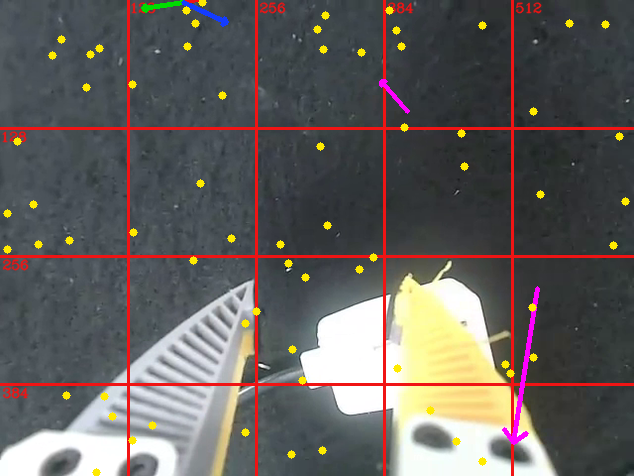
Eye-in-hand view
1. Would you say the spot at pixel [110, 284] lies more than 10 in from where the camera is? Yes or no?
No
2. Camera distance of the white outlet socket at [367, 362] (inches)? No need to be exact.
5
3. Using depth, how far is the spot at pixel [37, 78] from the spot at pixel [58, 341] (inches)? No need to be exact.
3
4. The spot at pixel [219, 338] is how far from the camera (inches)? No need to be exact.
4
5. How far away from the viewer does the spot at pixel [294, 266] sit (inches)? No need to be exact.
6
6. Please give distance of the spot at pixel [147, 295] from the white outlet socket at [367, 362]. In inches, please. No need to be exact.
3
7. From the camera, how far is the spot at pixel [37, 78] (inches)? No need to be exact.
5
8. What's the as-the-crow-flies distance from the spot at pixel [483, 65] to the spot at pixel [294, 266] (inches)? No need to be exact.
4
